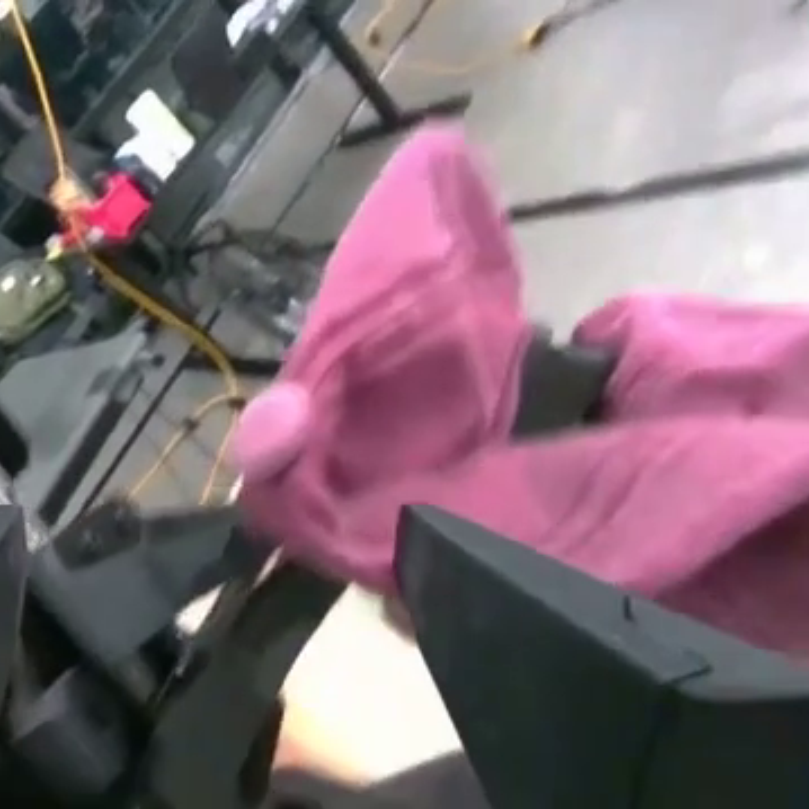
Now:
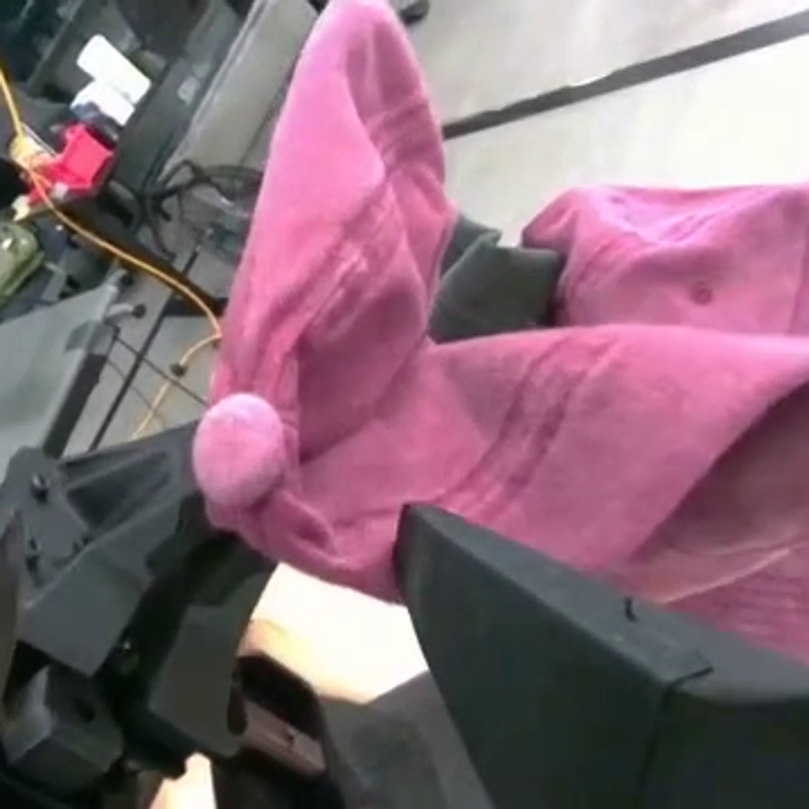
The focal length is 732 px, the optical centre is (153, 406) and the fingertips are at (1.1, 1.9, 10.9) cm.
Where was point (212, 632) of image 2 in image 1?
[241, 681]
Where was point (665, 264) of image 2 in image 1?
[720, 379]
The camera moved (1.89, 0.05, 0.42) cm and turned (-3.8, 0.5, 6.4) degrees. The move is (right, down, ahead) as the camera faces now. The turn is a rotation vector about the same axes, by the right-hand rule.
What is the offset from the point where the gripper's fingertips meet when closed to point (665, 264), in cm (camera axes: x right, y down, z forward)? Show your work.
In image 1: (720, 379)
Lens distortion: small
With the camera's turn undone = (720, 379) rotated by (3.8, -0.5, -6.4) degrees = (705, 268)
Shift in x = 705 - 665 = 40 px
Pixels from centre = 705 - 153 = 552 px
Depth = (focal length × move right - pixels from centre × move ahead) / shift = (732 × 1.89 - 552 × 0.42) / 40 = (1383.48 - 231.84) / 40 = 1151.64 / 40 = 28.8 cm
Right of the camera ≈ 20.4 cm
Down from the camera ≈ -5.6 cm
Offset = (right, down, depth) - fingertips = (20.4, -5.6, 28.8) - (1.1, 1.9, 10.9) = (19.3, -7.5, 17.9) cm
Between the fingers? no
